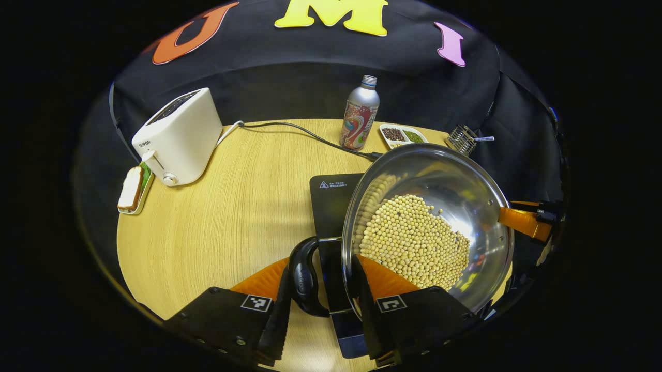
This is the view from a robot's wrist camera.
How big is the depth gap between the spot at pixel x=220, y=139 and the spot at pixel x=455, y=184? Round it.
0.13 m
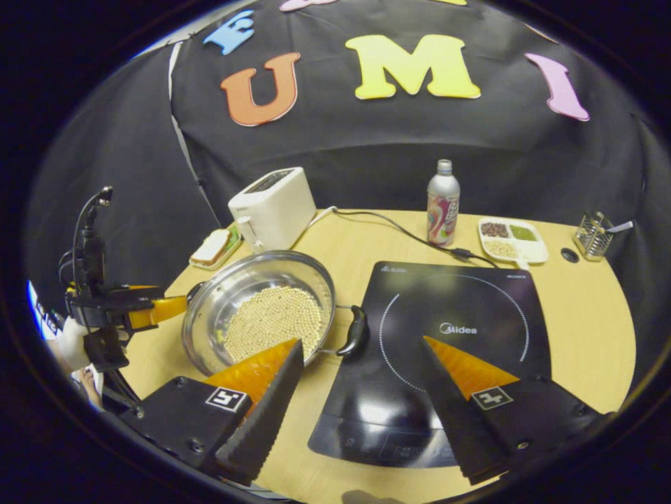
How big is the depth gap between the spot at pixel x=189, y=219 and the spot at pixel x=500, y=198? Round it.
0.28 m
